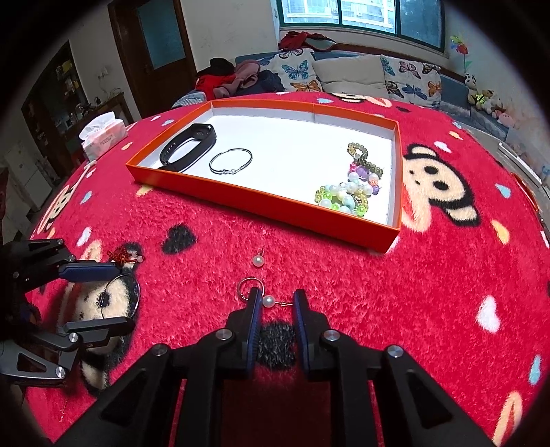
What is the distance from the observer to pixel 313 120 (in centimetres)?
26.1

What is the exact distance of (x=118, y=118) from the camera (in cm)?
173.4

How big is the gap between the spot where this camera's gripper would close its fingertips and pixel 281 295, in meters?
0.003

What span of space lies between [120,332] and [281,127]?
0.288 meters

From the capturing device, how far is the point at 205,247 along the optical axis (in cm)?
16.0

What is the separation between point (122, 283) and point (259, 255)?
12.1cm

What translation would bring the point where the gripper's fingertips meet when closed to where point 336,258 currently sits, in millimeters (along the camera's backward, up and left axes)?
(-14, 22, -41)

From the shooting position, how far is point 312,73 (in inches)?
49.74

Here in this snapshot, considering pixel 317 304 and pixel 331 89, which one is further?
pixel 331 89

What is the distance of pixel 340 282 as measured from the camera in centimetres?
13.2

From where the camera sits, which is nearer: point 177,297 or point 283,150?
point 177,297

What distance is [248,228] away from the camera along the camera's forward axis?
0.167 metres

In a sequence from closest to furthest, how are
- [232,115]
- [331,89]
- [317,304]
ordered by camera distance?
[317,304] < [232,115] < [331,89]

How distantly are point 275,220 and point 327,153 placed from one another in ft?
0.353

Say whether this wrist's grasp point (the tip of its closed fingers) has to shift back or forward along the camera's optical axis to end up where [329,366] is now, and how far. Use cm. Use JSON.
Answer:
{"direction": "back", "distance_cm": 6.2}

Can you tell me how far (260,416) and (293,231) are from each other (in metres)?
0.129

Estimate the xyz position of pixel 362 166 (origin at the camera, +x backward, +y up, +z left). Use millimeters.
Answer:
(-186, 70, -85)

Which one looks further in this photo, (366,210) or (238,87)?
(238,87)

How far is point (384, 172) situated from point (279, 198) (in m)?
0.127

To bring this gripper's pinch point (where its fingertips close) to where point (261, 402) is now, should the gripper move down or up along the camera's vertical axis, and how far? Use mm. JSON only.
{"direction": "down", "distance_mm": 53}

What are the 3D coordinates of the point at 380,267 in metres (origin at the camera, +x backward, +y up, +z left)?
(-0.134, -0.021, -0.073)

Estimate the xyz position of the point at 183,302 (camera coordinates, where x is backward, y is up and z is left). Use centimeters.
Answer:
(-13.0, -4.4, 6.4)

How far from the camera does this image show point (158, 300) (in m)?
0.131

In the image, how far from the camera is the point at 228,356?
70mm

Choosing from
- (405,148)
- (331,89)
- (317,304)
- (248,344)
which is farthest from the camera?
(331,89)

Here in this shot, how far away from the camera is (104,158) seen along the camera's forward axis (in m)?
0.333

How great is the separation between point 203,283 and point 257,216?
0.070m
